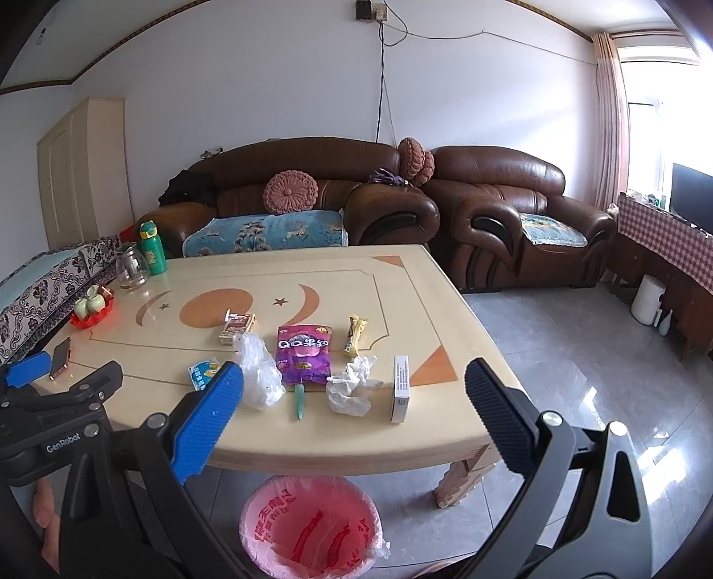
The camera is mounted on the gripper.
(1) Not the pixel distance, the real one: how far is the green stick at (x=300, y=401) from the tissue at (x=352, y=388)?
(1) 54 cm
(2) 29 cm
(3) 9 cm
(4) 16 cm
Solution: (3) 9 cm
(2) Tell me which of the point at (x=222, y=195) and the tissue at (x=352, y=388) is more distant from the lens.
(1) the point at (x=222, y=195)
(2) the tissue at (x=352, y=388)
Solution: (1) the point at (x=222, y=195)
(3) Judging from the image, how far is the point at (x=411, y=285) from the point at (x=416, y=124)?
(1) 174 cm
(2) 600 cm
(3) 1115 cm
(4) 323 cm
Solution: (1) 174 cm
(4) The green stick at (x=300, y=401) is how far from the camera?
(1) 18 cm
(2) 175 cm
(3) 83 cm
(4) 39 cm
Solution: (4) 39 cm
(5) How far from the camera would you say the point at (x=157, y=193) is?
(1) 56 cm
(2) 30 cm
(3) 106 cm
(4) 201 cm
Solution: (4) 201 cm
(6) Depth estimate for the point at (x=522, y=303), please.
(1) 76 cm
(2) 146 cm
(3) 280 cm
Solution: (2) 146 cm
(7) Does the point at (x=250, y=103) lie beyond 70 cm of the camera?
(1) No
(2) Yes
Solution: (2) Yes
